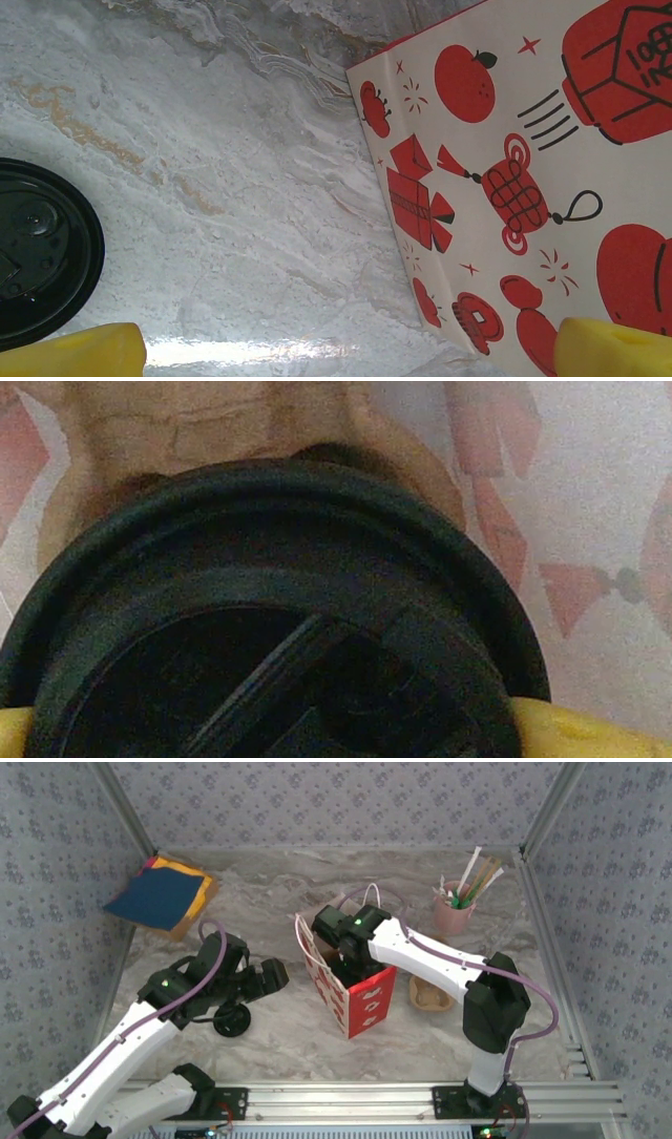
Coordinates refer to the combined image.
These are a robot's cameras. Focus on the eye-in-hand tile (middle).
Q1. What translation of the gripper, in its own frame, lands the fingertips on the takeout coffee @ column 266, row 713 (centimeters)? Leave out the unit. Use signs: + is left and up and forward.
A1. [+0.0, +1.3, -0.8]

